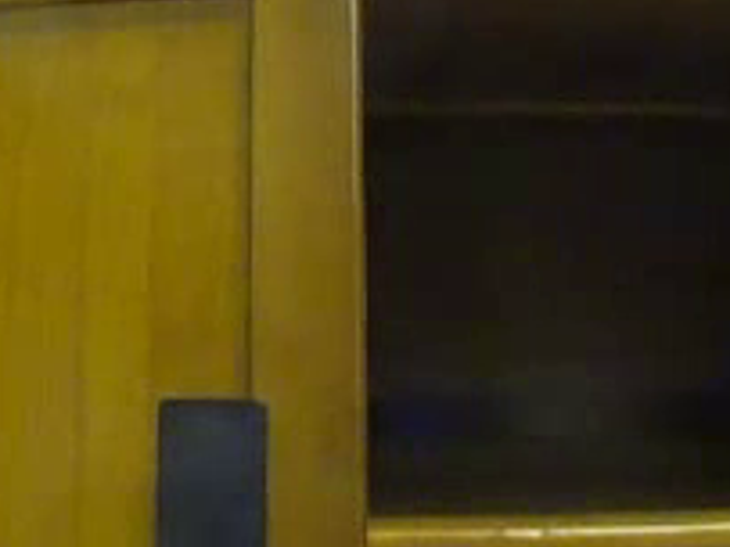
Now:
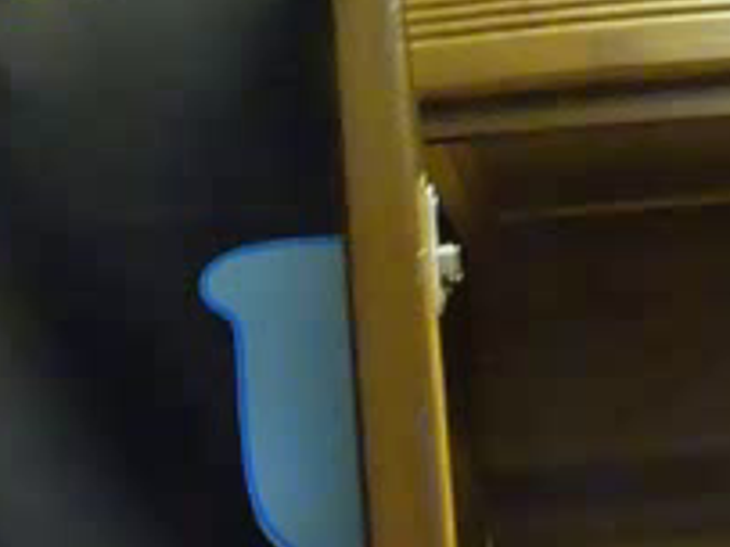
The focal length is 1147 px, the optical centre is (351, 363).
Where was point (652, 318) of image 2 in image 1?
hidden
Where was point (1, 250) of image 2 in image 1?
out of view
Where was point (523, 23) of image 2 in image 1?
out of view
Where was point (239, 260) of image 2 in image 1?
out of view
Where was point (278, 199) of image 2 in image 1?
out of view
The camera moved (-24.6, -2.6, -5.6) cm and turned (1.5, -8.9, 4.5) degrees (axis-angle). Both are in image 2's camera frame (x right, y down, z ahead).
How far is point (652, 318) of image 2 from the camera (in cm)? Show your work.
Same point in image 1: hidden, so can't triangulate
Depth by eye ~ 78.3 cm
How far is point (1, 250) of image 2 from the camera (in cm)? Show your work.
Same point in image 1: out of view, so can't triangulate
Depth by eye ~ 92.1 cm
